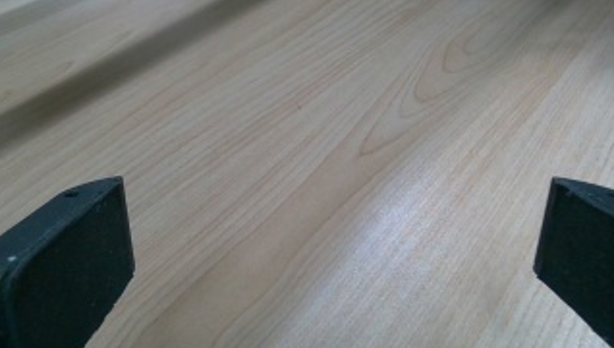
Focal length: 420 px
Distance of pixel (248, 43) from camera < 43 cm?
Yes.
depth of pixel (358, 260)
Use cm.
Roughly 14.2 cm.
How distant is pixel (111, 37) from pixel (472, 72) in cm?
Roughly 24.4 cm.
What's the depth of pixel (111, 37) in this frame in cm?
Roughly 29.5 cm.
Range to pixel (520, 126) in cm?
Roughly 18.1 cm.
